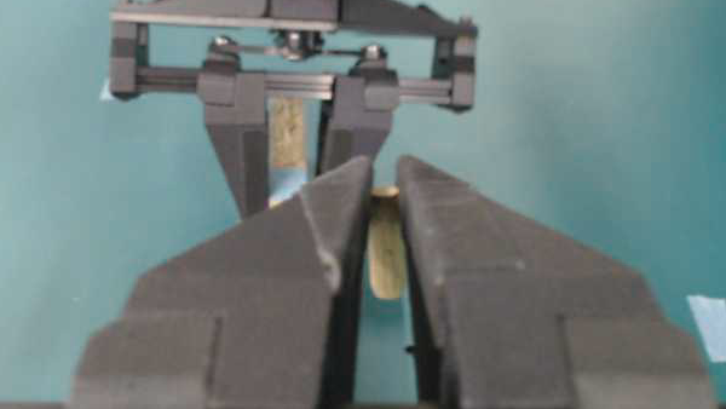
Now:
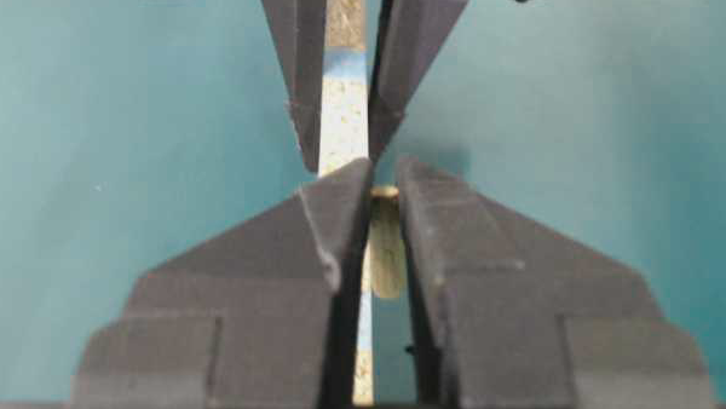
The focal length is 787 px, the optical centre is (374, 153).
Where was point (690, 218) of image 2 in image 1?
hidden
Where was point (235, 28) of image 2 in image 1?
[190, 122]
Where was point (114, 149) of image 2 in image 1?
[87, 258]
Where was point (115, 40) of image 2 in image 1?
[80, 143]
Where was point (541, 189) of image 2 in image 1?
hidden
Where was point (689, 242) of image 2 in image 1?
hidden
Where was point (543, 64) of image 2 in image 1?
[470, 141]
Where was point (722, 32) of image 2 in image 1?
[631, 95]
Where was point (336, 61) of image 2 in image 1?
[281, 181]
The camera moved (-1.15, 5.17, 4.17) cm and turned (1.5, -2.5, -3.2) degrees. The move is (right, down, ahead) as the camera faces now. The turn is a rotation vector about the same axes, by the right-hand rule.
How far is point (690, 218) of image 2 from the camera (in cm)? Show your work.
Match in image 1: hidden, so can't triangulate
Depth by eye ~ 30.5 cm
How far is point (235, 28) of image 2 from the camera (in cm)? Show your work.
Match in image 1: (190, 122)
Lens distortion: small
With the camera's turn undone = (190, 122) rotated by (-1.5, 2.5, 3.2) degrees = (227, 134)
Disparity in y = 134 - 28 = 106 px
Pixels from centre = 134 - 153 = -19 px
Depth = (focal length * move down - pixels from centre * move ahead) / disparity = (787 * 5.17 - (-19) * 4.17) / 106 = (4068.79 - (-79.23)) / 106 = 4148.02 / 106 = 39.1 cm
